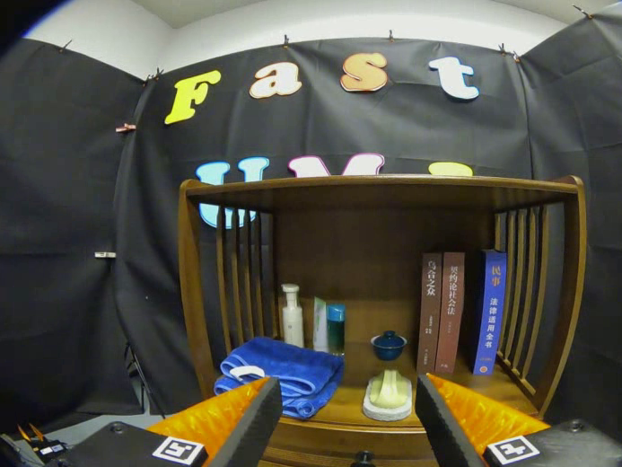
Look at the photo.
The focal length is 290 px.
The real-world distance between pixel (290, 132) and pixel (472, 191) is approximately 90.6 centimetres.
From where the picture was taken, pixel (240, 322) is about 52.8 centimetres away.
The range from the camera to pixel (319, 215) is 70.7 centimetres.
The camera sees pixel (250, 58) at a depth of 122.5 centimetres.
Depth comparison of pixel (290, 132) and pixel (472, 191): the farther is pixel (290, 132).
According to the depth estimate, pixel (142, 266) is 119.7 centimetres from the camera.
